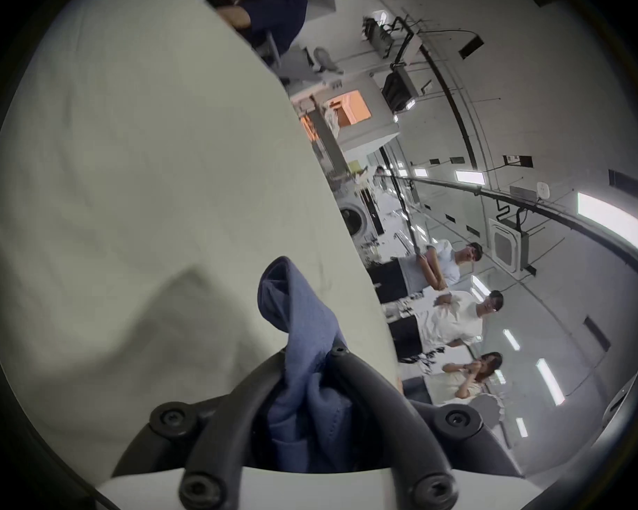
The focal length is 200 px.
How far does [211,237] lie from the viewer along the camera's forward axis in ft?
0.45

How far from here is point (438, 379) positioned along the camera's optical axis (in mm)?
1205

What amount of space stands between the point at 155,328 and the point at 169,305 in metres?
0.02

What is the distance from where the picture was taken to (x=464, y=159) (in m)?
5.49

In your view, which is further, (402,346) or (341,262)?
(402,346)

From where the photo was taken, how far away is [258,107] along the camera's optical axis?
1.084 feet

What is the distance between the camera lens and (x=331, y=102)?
18.185 feet

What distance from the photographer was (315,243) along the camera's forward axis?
39.5cm

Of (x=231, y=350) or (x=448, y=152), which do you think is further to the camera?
(x=448, y=152)

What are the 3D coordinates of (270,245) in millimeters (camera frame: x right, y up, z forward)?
(-56, 11, 225)

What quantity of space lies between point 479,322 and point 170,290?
2220 millimetres

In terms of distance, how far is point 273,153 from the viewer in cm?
33.5

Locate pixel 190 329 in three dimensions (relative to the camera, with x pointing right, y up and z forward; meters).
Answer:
(-0.076, -0.045, 0.096)

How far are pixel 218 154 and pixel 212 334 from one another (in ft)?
0.56

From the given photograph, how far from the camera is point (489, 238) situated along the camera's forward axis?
5.91 m

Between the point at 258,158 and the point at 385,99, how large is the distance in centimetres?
758.5

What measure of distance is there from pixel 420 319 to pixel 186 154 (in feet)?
6.48

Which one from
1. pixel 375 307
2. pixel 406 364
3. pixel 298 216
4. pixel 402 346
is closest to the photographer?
pixel 298 216

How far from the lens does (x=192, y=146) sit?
0.442 feet

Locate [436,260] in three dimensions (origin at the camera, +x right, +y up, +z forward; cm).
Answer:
(108.8, -5.3, 161.7)

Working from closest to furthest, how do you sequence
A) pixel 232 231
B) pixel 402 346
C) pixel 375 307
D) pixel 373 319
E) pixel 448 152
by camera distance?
pixel 232 231, pixel 373 319, pixel 375 307, pixel 402 346, pixel 448 152

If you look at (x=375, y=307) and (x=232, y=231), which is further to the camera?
(x=375, y=307)

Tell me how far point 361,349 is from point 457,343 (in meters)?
1.80
